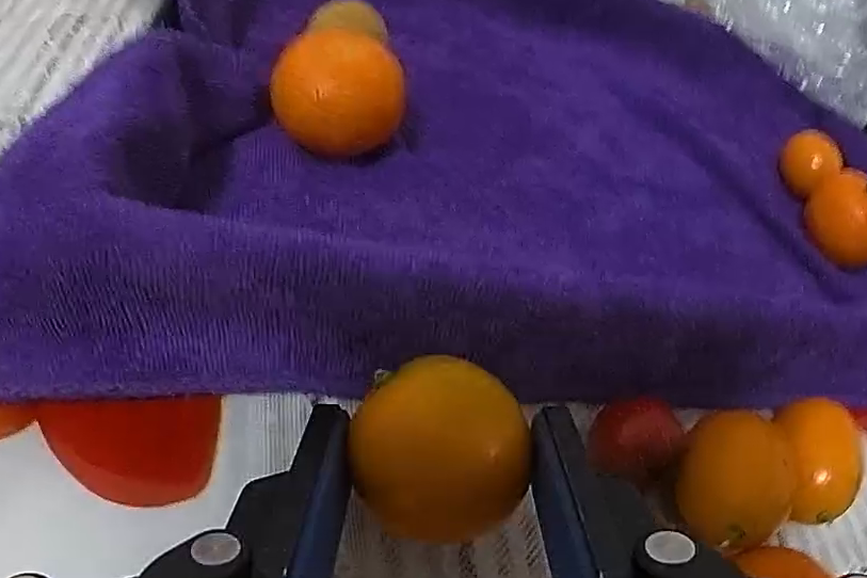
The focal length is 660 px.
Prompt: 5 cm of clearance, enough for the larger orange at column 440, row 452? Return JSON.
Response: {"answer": true}

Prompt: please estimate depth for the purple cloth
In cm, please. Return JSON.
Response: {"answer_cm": 21}

